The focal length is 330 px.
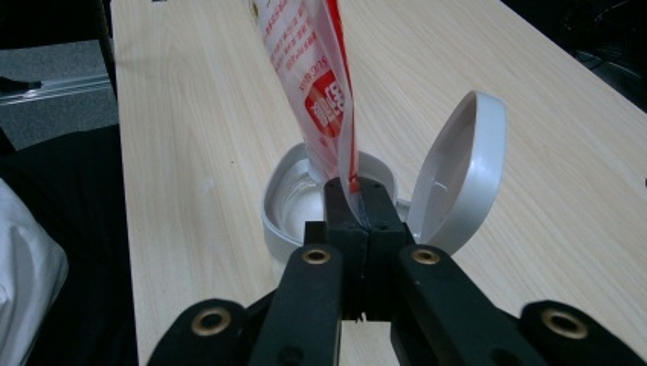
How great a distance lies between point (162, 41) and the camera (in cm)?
43.2

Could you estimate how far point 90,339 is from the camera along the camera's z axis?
0.318 meters

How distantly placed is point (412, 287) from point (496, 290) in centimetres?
25.2

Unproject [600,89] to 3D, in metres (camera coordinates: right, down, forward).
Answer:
(0.368, -0.126, 0.435)

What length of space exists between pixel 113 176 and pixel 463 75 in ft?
1.511

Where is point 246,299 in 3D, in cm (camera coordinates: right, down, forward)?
(-5.9, 9.0, 25.7)

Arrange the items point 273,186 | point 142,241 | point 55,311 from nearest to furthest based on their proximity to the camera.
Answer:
point 273,186 < point 142,241 < point 55,311

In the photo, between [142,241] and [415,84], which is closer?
[142,241]

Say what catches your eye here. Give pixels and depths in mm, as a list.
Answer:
- bowl (295, 202): 207 mm

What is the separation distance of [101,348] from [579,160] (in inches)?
20.85

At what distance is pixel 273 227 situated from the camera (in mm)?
180

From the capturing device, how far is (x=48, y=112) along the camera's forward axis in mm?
1178

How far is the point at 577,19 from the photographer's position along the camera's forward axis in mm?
1411

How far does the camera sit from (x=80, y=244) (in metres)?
0.362

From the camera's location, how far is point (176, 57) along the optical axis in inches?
16.35

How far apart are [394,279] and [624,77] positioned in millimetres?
2002

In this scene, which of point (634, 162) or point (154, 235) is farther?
point (634, 162)

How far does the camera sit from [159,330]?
0.790 ft
